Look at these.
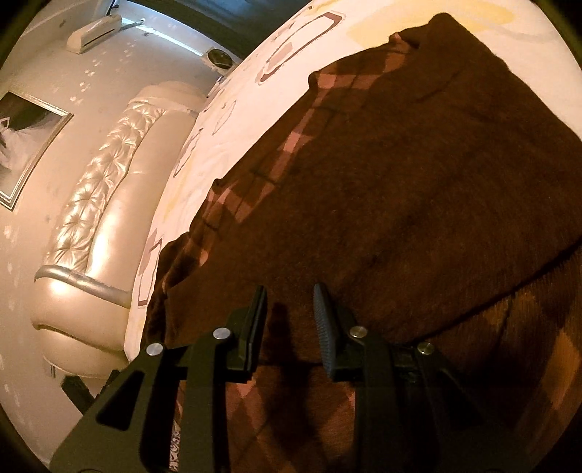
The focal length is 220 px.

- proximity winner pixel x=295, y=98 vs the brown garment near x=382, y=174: The brown garment near x=382, y=174.
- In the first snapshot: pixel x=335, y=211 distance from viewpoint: 114 mm.
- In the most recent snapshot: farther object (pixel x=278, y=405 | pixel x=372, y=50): Pixel x=372, y=50.
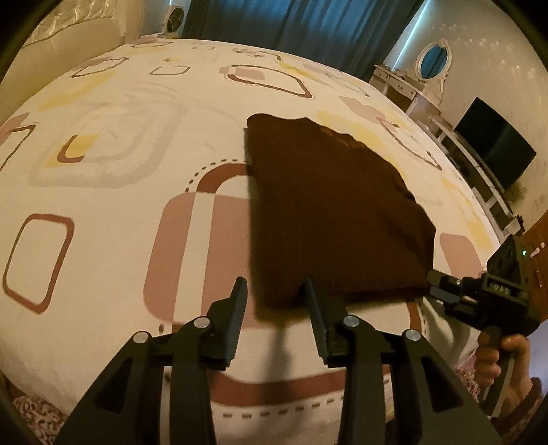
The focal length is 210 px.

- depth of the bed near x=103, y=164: 174 mm.
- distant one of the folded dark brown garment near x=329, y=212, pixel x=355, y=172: Pixel x=355, y=172.
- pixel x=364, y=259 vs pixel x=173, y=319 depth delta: 30 mm.
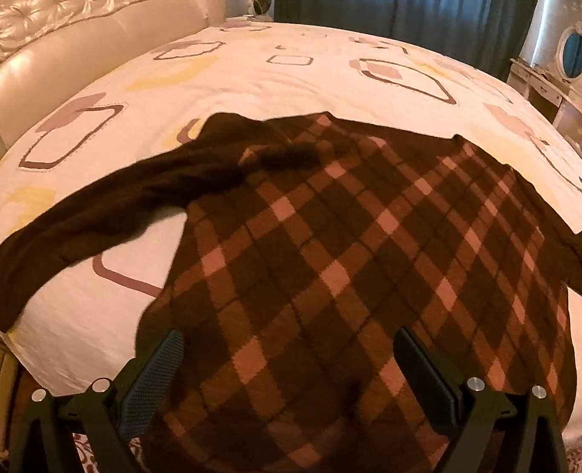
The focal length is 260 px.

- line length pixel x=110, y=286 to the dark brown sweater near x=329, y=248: 171 mm.
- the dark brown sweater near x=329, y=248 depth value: 184 mm.
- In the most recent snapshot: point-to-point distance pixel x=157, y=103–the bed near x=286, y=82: 234 mm.
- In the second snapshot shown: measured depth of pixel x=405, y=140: 529 mm.
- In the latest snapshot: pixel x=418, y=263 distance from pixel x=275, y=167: 145 mm.
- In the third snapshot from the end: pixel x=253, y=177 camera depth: 195 mm.
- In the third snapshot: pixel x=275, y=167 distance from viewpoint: 229 mm.
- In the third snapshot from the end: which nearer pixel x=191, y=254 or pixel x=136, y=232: Pixel x=191, y=254.
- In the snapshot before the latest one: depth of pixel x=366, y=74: 2202 mm.
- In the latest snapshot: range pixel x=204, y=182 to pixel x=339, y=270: 129 mm.
